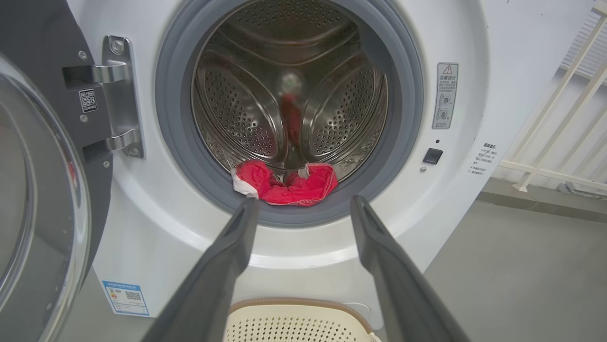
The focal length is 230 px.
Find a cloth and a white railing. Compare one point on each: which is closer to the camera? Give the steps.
Cloth: pixel (310, 184), depth ≈ 43.2 cm
White railing: pixel (532, 169), depth ≈ 141.7 cm
Comparison: 43.2 < 141.7
Closer: cloth
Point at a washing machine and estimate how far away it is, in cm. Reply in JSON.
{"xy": [260, 76], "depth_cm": 59.5}
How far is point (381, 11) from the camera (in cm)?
23.6
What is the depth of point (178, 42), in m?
0.239
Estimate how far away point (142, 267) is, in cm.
38.6
